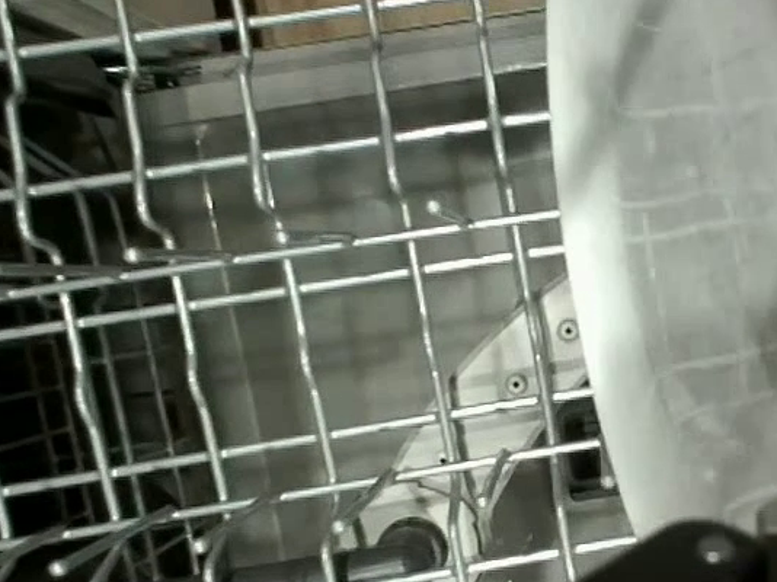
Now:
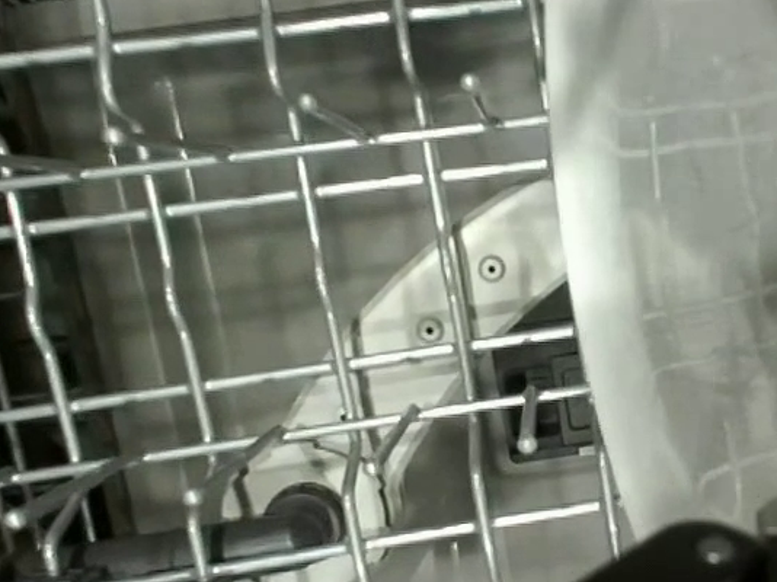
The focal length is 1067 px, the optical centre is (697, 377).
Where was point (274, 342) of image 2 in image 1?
[356, 391]
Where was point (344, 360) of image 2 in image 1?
[445, 411]
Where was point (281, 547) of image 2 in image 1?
[395, 572]
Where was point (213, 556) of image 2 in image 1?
[340, 579]
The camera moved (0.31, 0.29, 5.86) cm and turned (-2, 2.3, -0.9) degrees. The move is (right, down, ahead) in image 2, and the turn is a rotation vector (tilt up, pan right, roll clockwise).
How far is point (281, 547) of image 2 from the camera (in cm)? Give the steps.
Match in image 1: (395, 572)
Lens distortion: small
Corrected for the turn = (395, 572) rotated by (2, -2.3, 0.9) degrees = (347, 531)
Shift in x = 347 - 281 = 66 px
Pixels from centre = 347 - 697 = -350 px
Depth = (focal length * move right - pixels from centre * move ahead) / shift = (1067 * 0.31 - (-350) * 5.86) / 66 = (330.77 - (-2051)) / 66 = 2381.77 / 66 = 36.1 cm
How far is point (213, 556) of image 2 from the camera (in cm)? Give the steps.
Match in image 1: (340, 579)
Lens distortion: small
Corrected for the turn = (340, 579) rotated by (2, -2.3, 0.9) degrees = (291, 537)
Shift in x = 291 - 213 = 78 px
Pixels from centre = 291 - 697 = -406 px
Depth = (focal length * move right - pixels from centre * move ahead) / shift = (1067 * 0.31 - (-406) * 5.86) / 78 = (330.77 - (-2379.16)) / 78 = 2709.93 / 78 = 34.7 cm
